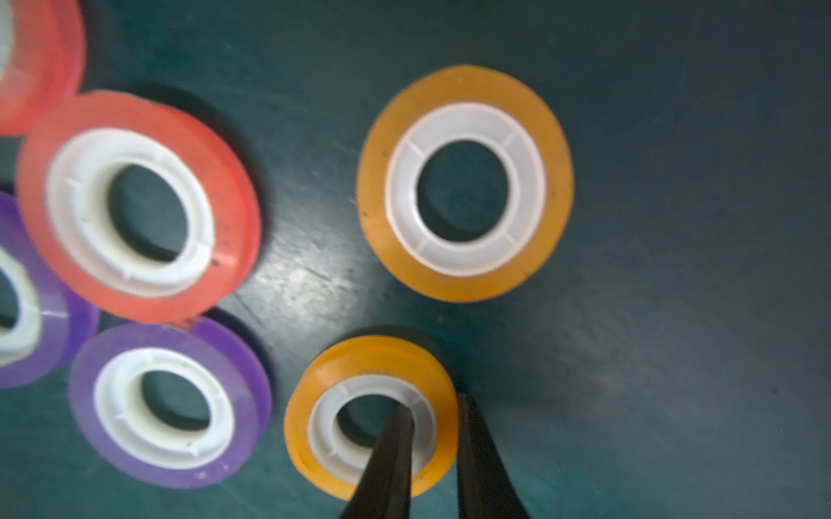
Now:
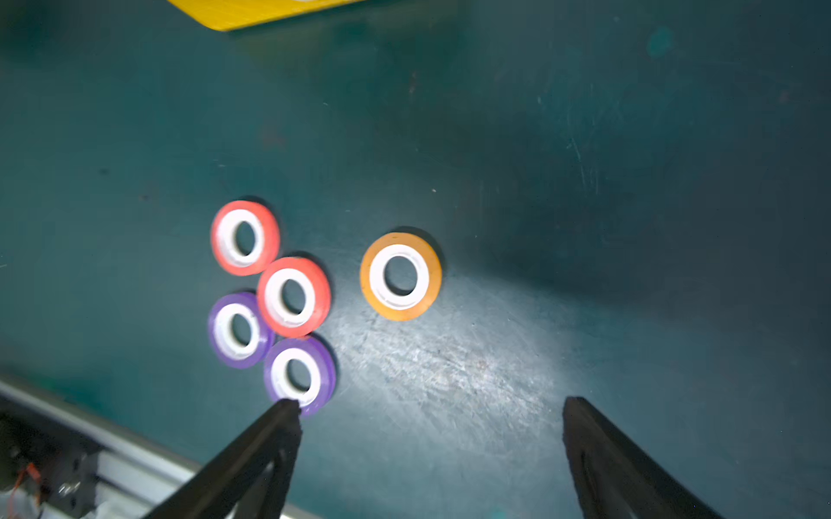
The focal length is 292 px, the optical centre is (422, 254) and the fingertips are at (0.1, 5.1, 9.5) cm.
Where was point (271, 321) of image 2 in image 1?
[82, 279]
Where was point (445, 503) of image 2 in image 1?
out of view
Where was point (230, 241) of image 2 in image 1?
out of view
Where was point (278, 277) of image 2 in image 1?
[91, 155]
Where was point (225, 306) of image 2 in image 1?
out of view
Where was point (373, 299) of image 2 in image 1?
[387, 243]
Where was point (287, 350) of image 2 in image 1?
[134, 353]
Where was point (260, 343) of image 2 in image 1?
[50, 329]
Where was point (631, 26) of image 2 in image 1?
out of view
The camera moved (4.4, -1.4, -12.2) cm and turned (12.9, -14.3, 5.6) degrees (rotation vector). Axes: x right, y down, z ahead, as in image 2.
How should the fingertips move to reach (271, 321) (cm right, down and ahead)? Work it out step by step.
Match in image 1: (82, 279)
Lens distortion: small
Without the rotation = (82, 279) rotated by (-12.9, 14.3, -5.6) degrees = (212, 360)
Parallax in x = 212 − 271 = -59 px
Pixels from centre = 212 − 422 = -210 px
Depth = (focal length × move right − pixels from centre × move ahead) / parallax = (292 × 4.4 − (-210) × (-12.2)) / (-59) = (1284.8 − 2562) / (-59) = -1277.2 / (-59) = 21.6 cm
Right of the camera ≈ -11.2 cm
Down from the camera ≈ 4.7 cm
Offset = (right, down, depth) − fingertips = (-11.2, 4.7, 21.6) − (0.1, 5.1, 9.5) = (-11.3, -0.4, 12.1) cm
Would closing now pinch that exact spot? no
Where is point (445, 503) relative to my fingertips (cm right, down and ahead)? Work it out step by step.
Match in image 1: out of view, so can't triangulate
Depth ≈ 20.0 cm
Right of the camera ≈ 1.6 cm
Down from the camera ≈ 16.0 cm
Offset = (right, down, depth) − fingertips = (1.6, 16.0, 20.0) − (0.1, 5.1, 9.5) = (1.5, 10.9, 10.5) cm
Would closing now pinch that exact spot? no
